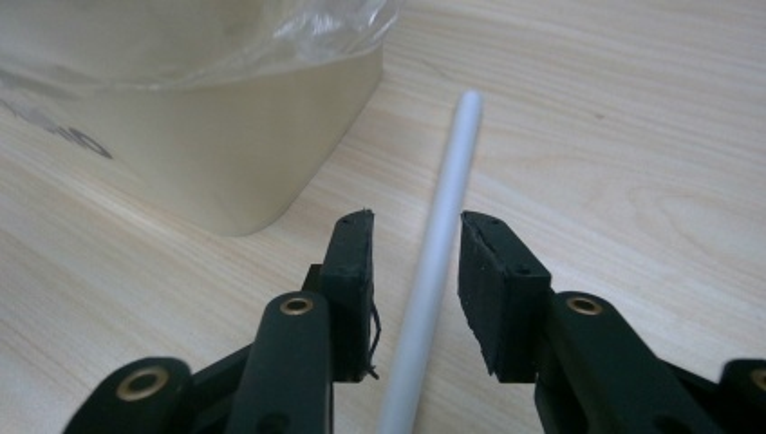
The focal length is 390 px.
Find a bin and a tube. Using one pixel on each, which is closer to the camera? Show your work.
Bin: at (224, 154), depth ≈ 13.1 cm
Tube: at (457, 154), depth ≈ 18.7 cm
Comparison: 13.1 < 18.7
Closer to the camera: bin
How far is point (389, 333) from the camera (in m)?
0.151
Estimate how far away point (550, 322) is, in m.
0.070
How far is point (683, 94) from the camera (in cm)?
20.8
